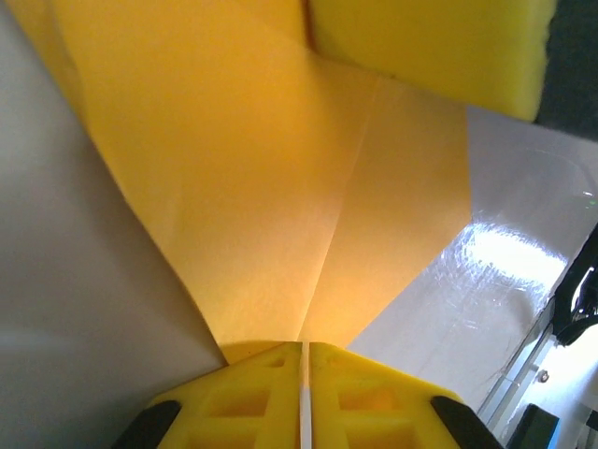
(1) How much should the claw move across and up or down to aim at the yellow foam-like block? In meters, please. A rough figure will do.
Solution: Right 0.02 metres, up 0.07 metres
